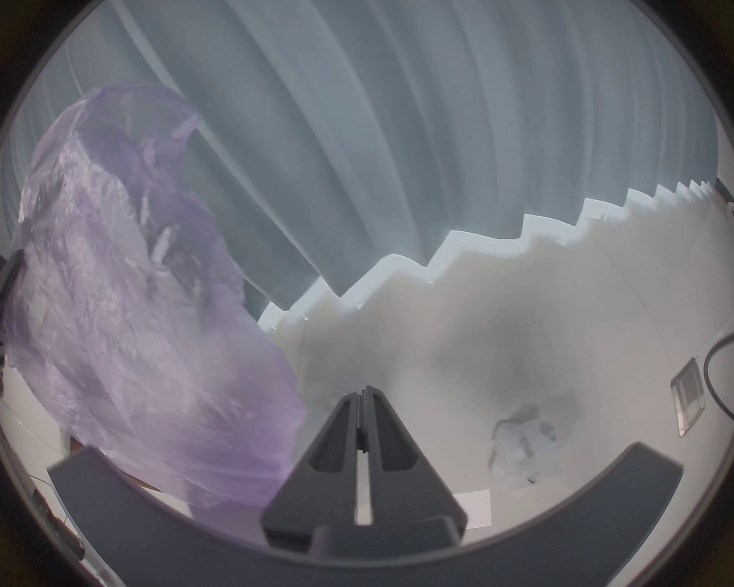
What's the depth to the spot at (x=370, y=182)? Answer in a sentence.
It's roughly 0.343 m from the lens.
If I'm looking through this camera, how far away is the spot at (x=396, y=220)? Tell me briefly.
Roughly 0.389 m from the viewpoint.
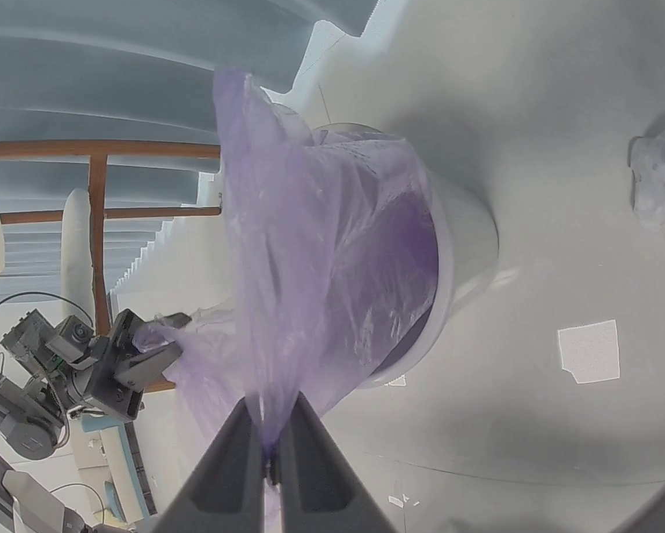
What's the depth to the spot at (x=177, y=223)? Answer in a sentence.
It's roughly 1.179 m from the lens.
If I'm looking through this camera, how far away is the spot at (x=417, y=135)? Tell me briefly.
Roughly 0.436 m from the viewpoint.
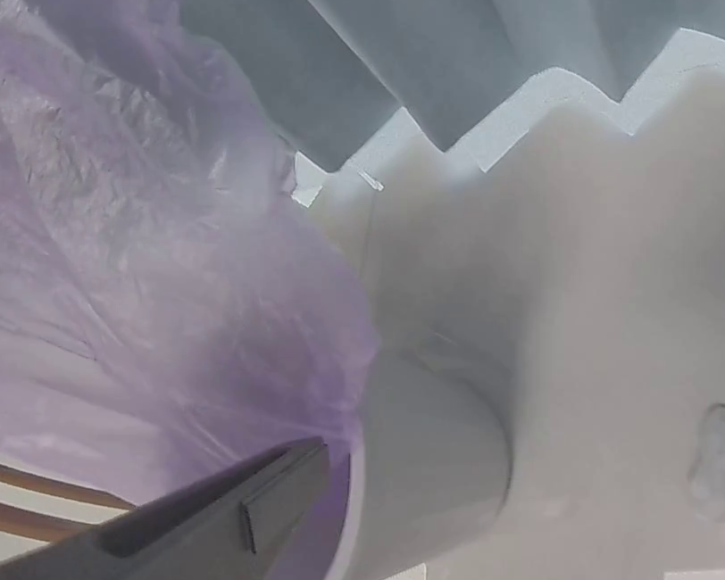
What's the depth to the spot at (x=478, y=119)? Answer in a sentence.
It's roughly 0.546 m from the lens.
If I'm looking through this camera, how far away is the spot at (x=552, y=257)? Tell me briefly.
Roughly 0.466 m from the viewpoint.
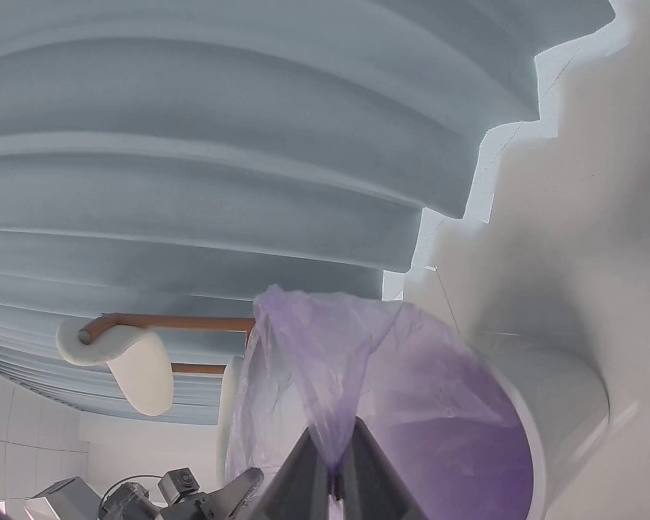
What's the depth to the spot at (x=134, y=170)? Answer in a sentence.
It's roughly 0.416 m from the lens.
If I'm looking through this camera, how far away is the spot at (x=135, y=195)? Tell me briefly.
Roughly 0.424 m from the viewpoint.
